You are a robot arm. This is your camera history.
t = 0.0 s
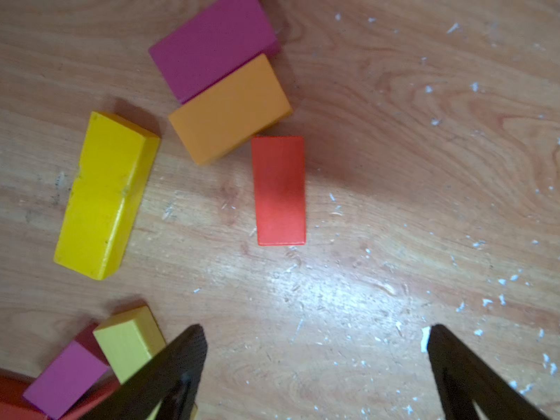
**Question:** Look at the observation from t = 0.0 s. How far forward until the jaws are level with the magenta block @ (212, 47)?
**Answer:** 7.6 cm.

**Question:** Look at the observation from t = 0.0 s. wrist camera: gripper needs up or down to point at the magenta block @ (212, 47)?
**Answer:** Up.

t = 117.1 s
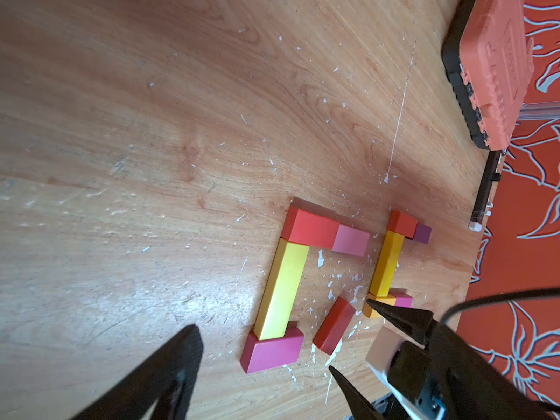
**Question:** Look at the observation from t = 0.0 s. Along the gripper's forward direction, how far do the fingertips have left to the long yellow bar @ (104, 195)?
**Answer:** 5.8 cm.

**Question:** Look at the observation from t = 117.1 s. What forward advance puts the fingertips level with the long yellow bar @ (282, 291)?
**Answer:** 10.2 cm.

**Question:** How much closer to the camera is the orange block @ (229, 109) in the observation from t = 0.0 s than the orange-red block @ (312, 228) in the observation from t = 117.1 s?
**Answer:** 10.9 cm.

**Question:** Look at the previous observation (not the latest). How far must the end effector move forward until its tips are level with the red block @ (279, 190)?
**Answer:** 5.9 cm.

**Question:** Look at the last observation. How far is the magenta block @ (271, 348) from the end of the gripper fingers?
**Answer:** 15.9 cm.

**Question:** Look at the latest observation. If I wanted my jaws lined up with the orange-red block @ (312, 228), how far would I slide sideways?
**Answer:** Left 0.2 cm.

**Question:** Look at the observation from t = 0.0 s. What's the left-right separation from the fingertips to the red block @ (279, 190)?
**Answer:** Left 2.0 cm.

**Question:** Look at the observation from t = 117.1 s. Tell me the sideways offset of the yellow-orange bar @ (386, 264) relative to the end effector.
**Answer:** Right 10.2 cm.

